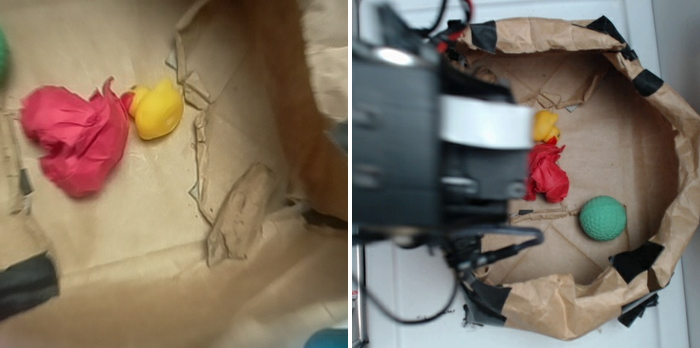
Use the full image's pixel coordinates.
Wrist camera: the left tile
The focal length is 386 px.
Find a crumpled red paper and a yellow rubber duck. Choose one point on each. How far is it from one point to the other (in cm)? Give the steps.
Crumpled red paper: at (74, 137), depth ≈ 19.2 cm
Yellow rubber duck: at (157, 107), depth ≈ 21.5 cm
Offset in the image plane ≈ 4.9 cm
Depth offset = 21.5 - 19.2 = 2.3 cm
Distance = sqrt(offset in the image plane^2 + depth offset^2) = sqrt(4.9^2 + 2.3^2) = 5.4 cm
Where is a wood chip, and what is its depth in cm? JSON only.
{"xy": [242, 214], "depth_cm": 23.3}
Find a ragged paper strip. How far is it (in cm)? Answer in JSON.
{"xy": [196, 107], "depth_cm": 23.3}
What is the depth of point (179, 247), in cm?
23.4
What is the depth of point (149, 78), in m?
0.226
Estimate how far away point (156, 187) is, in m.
0.229
